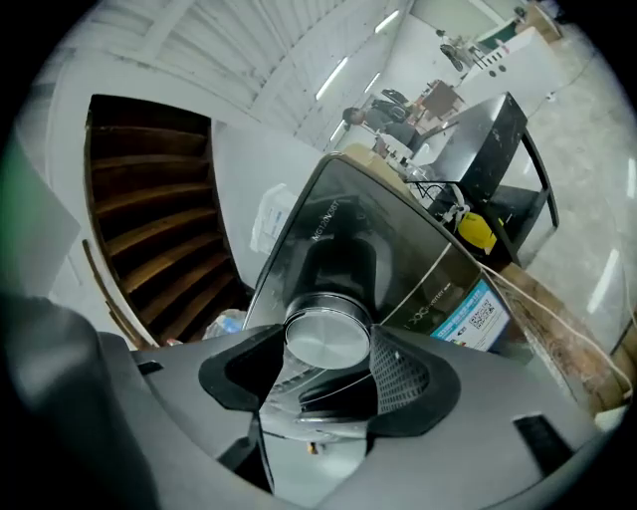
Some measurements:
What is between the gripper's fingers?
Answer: A round part with a silver top
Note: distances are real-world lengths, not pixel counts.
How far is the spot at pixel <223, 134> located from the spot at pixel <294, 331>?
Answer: 2088 mm
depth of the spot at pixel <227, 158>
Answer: 1318 mm
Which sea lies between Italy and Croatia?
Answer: The Adriatic Sea
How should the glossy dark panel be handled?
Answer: Touch it gently and keep hard or sharp edges away so it doesn't get scratched.
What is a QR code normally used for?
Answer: It is scanned with a phone or camera to open a link or read information.
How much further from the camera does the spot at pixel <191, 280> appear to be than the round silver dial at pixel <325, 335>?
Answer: 1043 mm
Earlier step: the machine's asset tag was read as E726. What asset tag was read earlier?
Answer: The asset tag read earlier was E726.
